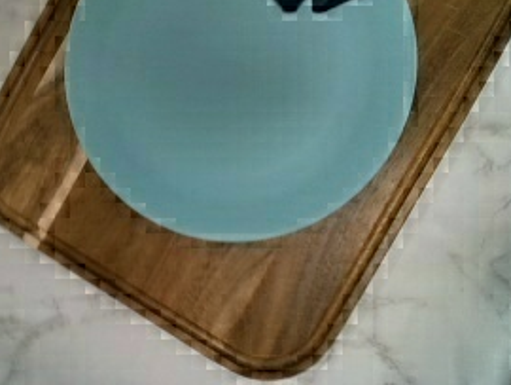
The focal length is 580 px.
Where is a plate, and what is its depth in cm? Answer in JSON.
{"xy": [241, 103], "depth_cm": 43.7}
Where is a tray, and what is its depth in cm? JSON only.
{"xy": [254, 300], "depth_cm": 43.6}
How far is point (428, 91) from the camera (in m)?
0.421
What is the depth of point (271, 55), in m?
0.435
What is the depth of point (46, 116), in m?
0.469
